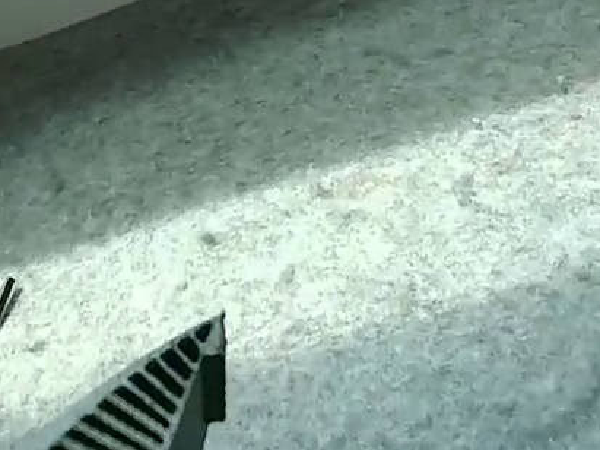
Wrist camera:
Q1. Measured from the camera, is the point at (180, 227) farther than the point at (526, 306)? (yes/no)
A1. yes

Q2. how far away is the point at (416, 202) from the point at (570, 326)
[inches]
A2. My estimate is 3.0 inches.

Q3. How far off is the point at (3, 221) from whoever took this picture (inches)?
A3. Estimated at 12.4 inches.

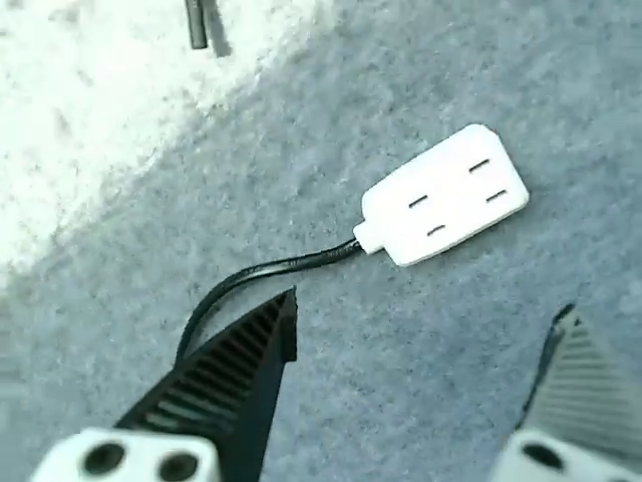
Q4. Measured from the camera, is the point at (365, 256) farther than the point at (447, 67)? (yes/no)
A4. yes

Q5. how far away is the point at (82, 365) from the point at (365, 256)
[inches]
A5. My estimate is 5.3 inches.

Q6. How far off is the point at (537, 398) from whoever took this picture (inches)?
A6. Estimated at 3.4 inches.

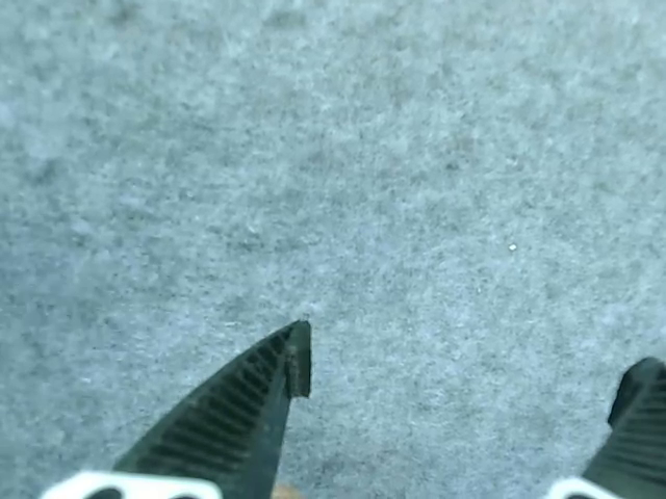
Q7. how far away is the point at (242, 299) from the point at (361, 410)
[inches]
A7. My estimate is 2.2 inches.

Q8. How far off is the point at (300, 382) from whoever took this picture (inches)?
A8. Estimated at 4.6 inches.

